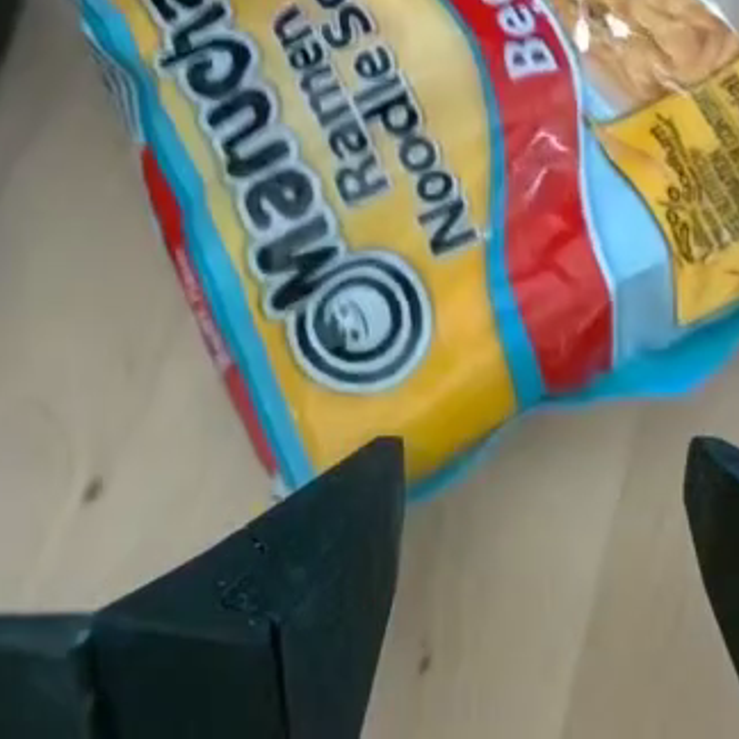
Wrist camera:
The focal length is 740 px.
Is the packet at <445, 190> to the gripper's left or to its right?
left
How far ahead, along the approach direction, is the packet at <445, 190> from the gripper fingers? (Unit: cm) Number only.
3.0
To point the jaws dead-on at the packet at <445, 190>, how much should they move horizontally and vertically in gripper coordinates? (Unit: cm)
left by 1.5 and up by 3.6
